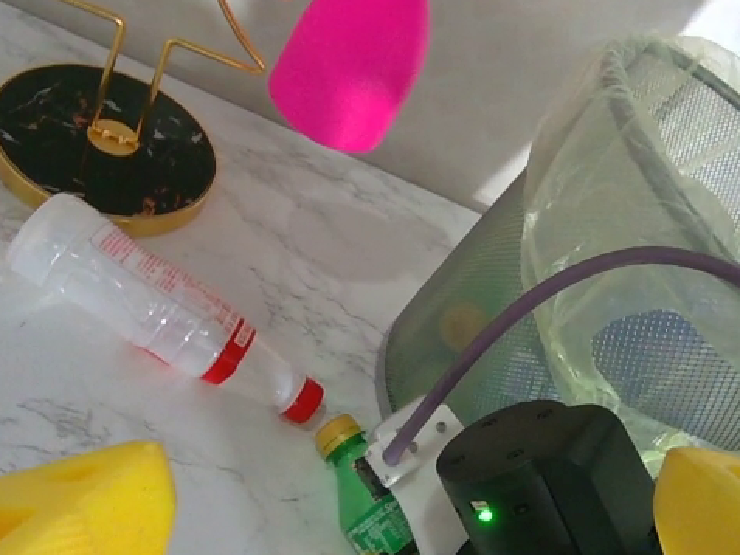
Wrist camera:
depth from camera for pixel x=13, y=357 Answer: That's 359 mm.
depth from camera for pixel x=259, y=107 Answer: That's 598 mm.
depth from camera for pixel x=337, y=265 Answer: That's 529 mm.
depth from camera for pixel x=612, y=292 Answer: That's 267 mm.
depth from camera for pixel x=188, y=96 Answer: That's 557 mm.
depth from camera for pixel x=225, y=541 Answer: That's 356 mm.
